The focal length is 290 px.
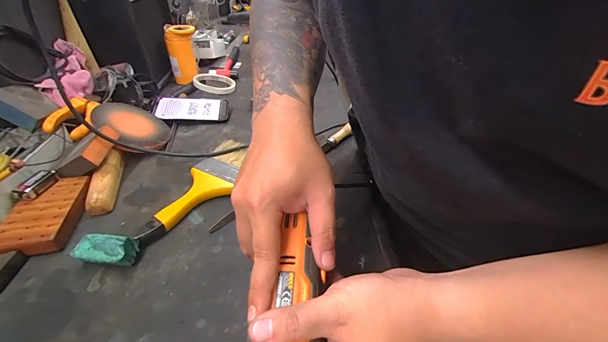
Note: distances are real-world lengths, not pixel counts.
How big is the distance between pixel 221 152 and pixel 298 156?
28.5 centimetres

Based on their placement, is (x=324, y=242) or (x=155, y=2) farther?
(x=155, y=2)

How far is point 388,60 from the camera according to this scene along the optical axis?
0.616 ft

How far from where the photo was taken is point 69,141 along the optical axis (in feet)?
1.597

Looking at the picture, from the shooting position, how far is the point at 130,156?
1.685 feet

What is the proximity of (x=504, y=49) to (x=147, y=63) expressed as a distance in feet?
2.361

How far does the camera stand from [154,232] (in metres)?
0.373

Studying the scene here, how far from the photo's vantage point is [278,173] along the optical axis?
233 mm

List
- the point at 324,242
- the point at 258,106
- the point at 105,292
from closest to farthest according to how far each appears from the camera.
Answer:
the point at 324,242 < the point at 258,106 < the point at 105,292

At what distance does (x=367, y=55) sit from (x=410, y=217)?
17.6 cm

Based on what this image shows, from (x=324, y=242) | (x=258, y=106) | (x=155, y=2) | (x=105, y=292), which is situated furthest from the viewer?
(x=155, y=2)

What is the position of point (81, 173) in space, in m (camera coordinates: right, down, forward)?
(-0.334, 0.003, 0.441)

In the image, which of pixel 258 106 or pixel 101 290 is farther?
pixel 101 290

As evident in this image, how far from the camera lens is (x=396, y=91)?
0.192 meters

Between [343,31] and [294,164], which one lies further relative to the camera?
[294,164]

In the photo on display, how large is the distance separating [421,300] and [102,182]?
439mm

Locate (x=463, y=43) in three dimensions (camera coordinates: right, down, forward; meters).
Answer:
(0.082, -0.065, 0.151)

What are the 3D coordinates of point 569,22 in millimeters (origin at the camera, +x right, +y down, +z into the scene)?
(107, -60, 118)

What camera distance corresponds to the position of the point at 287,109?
26.3 cm

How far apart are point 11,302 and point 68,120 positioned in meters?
0.320

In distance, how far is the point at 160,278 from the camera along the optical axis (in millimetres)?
330

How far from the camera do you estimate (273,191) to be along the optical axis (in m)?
0.226

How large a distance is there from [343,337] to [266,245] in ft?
0.263
